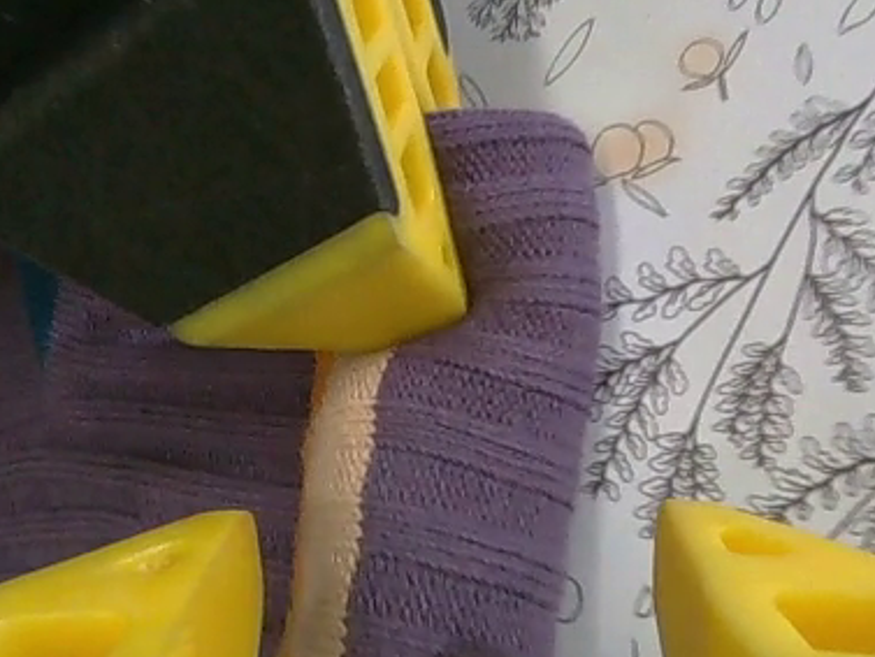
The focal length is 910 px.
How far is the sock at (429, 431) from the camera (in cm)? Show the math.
True size ≈ 3.7 cm
Opposite edges: (313, 419), (581, 448)
Size in the image = √((581 - 313)² + (448 - 419)²) = 270 px
Distance from the camera = focal length × true size / size in the image = 910 × 3.7 / 270 = 12.5 cm
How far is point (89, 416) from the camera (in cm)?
15.6
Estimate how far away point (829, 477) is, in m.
0.121
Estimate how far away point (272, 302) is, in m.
0.107
